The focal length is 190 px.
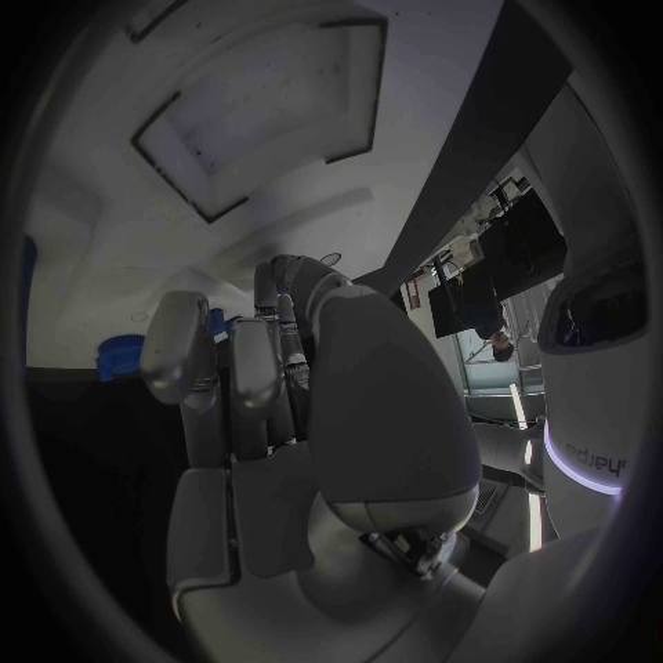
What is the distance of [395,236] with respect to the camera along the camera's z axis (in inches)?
7.29

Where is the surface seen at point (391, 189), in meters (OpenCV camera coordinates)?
(0.045, -0.079, 0.111)

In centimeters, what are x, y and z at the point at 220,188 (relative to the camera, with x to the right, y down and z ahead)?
(-3.6, -3.8, 4.9)

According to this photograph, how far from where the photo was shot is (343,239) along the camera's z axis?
0.14 metres

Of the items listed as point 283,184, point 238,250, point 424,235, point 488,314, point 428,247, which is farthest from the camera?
point 488,314

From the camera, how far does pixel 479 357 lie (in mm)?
2762

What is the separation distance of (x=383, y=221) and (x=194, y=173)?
5.69 inches

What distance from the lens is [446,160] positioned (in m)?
0.10

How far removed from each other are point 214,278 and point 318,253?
8.1 cm

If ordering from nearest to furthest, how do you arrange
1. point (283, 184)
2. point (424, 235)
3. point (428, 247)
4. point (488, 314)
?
point (283, 184) → point (424, 235) → point (428, 247) → point (488, 314)

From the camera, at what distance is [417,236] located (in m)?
0.21

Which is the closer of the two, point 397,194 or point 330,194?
point 330,194

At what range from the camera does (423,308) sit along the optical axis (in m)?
3.04

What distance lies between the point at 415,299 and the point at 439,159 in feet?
10.51

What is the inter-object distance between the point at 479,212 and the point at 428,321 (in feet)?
8.35

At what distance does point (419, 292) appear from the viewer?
300.8cm

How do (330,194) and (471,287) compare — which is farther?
(471,287)

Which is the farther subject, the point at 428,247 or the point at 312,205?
the point at 428,247

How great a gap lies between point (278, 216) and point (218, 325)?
0.10 m

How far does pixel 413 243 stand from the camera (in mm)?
225

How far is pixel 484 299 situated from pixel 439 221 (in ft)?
3.95

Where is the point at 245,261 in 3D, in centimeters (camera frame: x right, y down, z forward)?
(-5.6, -3.8, 11.5)

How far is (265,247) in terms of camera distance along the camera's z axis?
0.364 feet
